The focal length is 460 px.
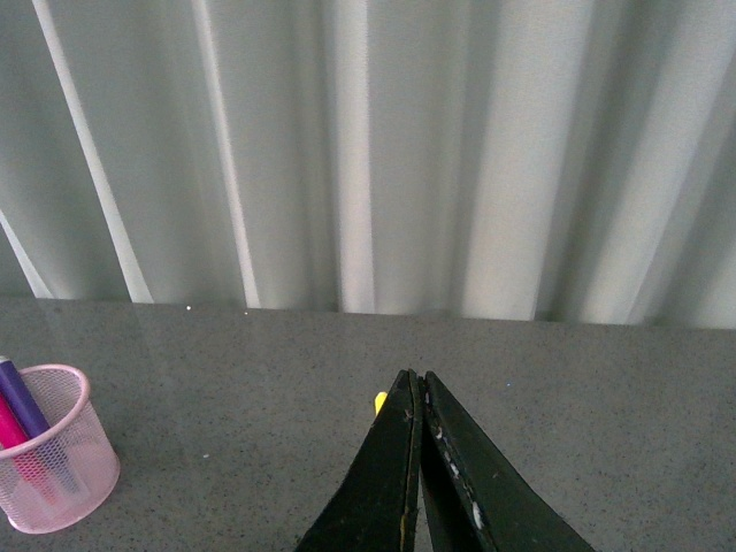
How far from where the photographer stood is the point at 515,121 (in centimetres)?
45.5

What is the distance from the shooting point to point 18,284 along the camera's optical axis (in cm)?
66.2

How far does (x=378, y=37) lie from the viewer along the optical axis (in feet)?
1.355

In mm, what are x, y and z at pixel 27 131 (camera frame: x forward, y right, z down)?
(527, -397, -174)

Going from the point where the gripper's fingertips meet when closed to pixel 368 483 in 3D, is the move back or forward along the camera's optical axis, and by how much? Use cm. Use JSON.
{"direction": "back", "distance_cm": 3.4}

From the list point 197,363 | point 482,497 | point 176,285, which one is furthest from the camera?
point 176,285

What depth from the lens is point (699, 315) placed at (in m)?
0.593

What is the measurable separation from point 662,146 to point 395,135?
27.0cm

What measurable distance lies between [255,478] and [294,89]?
388 millimetres

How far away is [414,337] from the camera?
56.1 centimetres

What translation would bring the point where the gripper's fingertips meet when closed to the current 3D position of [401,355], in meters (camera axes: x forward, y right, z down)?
(0.433, 0.031, 0.064)

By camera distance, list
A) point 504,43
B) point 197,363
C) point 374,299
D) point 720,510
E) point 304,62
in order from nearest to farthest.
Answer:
point 720,510, point 504,43, point 304,62, point 197,363, point 374,299

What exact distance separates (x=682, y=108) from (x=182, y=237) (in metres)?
0.582

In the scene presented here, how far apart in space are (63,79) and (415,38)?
1.160 ft

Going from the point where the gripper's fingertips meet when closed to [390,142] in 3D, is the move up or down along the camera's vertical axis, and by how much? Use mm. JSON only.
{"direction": "up", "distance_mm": 166}

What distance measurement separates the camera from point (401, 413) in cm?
8.2

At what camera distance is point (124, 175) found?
52.5 centimetres

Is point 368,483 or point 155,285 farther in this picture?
point 155,285

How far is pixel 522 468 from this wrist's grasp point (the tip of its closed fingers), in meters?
0.355

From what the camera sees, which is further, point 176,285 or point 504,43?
point 176,285

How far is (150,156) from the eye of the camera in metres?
0.531

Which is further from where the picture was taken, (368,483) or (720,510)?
(720,510)

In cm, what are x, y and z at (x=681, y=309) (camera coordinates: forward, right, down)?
(60.7, 41.8, 3.8)

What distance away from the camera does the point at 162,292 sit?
629 millimetres

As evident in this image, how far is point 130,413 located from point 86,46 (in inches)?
14.47

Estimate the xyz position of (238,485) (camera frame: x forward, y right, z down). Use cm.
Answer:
(38.8, -11.1, 17.4)

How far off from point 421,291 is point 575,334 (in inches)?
7.80
